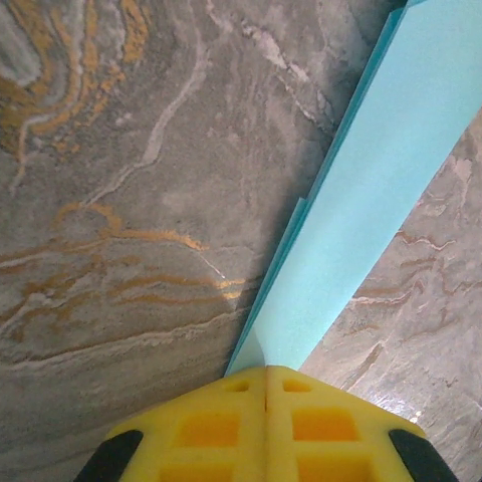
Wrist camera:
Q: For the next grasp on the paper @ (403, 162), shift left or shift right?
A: right
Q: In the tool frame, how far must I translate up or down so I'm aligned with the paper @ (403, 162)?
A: up 0.046 meters
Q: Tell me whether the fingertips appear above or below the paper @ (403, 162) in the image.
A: below
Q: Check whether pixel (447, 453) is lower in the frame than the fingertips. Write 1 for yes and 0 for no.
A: 1
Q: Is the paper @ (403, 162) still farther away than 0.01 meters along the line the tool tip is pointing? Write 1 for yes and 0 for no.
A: 1
